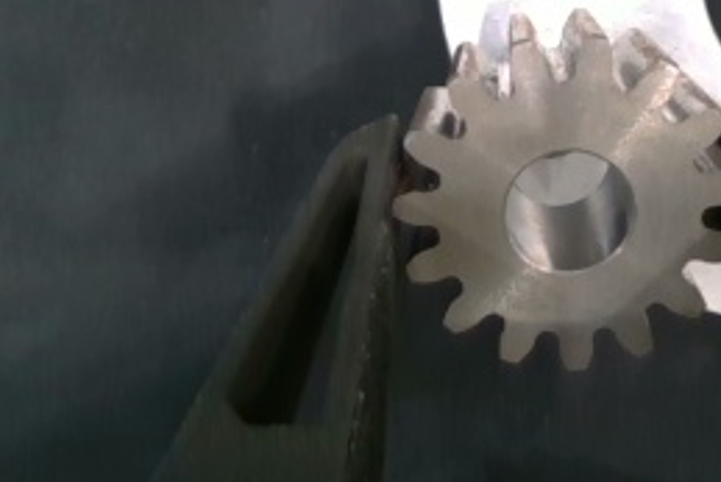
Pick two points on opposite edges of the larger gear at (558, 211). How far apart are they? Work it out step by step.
Physical size ≈ 3.9 cm
Edges: (501, 321), (648, 42)
Apparent size = √((648 − 501)² + (321 − 42)²) = 315 px
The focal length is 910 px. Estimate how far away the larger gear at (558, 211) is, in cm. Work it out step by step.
Depth = focal length × physical size / apparent size = 910 × 3.9 / 315 = 11.3 cm
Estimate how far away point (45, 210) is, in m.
0.18
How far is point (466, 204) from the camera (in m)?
0.11
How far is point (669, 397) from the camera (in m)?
0.19
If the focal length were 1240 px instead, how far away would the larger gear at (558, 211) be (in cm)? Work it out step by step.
Depth = focal length × physical size / apparent size = 1240 × 3.9 / 315 = 15.4 cm
